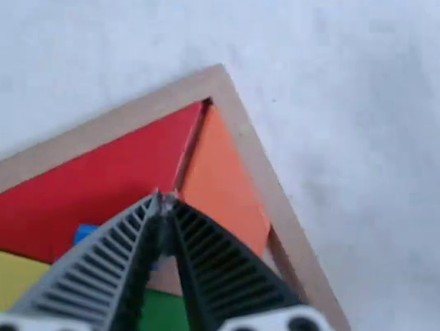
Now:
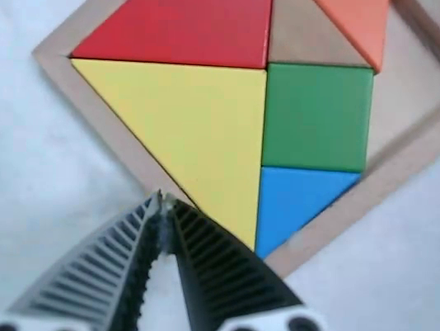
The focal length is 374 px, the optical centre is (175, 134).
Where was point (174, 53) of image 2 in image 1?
[47, 252]
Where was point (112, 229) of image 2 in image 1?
on the gripper
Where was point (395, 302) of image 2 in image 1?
out of view
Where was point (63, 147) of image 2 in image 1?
out of view
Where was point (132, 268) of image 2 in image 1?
on the gripper
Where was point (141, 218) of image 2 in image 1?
on the gripper
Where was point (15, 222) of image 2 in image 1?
out of view
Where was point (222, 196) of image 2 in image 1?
out of view
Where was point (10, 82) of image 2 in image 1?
out of view
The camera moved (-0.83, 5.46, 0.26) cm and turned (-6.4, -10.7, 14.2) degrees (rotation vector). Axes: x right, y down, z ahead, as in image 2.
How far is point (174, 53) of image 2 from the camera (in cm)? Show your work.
Same point in image 1: (47, 252)
Lens distortion: small
With the camera's turn undone = (47, 252) rotated by (6.4, 10.7, -14.2) degrees = (148, 222)
Disparity in y = 222 - 53 = 169 px
Pixels from centre = 222 - 134 = 88 px
Depth = (focal length · move down - pixels from centre · move ahead) / disparity = (374 · 5.46 - 88 · 0.26) / 169 = (2042.04 - 22.88) / 169 = 2019.16 / 169 = 11.9 cm
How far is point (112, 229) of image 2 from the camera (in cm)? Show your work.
Same point in image 1: it moves with the camera, so can't triangulate
Estimated depth ≈ 10.6 cm
